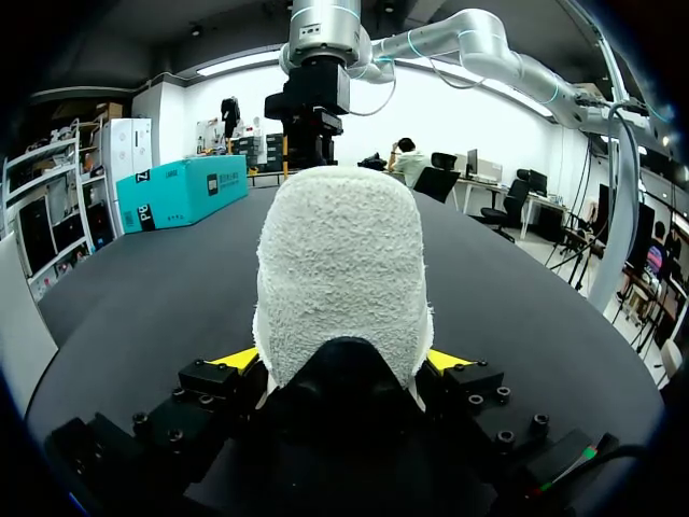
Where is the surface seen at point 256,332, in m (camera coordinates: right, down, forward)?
(-0.034, 0.027, 0.084)

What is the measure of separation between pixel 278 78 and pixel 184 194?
10.826 ft

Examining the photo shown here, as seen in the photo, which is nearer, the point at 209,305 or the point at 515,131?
the point at 209,305

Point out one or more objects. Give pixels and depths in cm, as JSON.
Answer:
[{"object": "sneaker", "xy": [339, 270], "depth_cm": 7.3}]

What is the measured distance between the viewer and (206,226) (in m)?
0.427

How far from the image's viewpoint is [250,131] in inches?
106.79

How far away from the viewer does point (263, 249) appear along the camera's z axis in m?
0.077

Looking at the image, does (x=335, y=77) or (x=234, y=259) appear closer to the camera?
(x=335, y=77)

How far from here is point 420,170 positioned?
2.113 metres

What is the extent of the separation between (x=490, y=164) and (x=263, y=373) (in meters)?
4.189

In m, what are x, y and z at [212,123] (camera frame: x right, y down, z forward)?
(-2.012, -2.188, 2.603)

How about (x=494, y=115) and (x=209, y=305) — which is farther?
(x=494, y=115)

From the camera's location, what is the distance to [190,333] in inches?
6.01

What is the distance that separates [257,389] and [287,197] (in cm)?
7.9

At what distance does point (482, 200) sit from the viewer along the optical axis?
122.57 inches

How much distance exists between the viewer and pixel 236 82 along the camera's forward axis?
2348mm

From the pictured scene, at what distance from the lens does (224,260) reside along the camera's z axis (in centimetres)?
27.8

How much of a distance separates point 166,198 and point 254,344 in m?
0.480
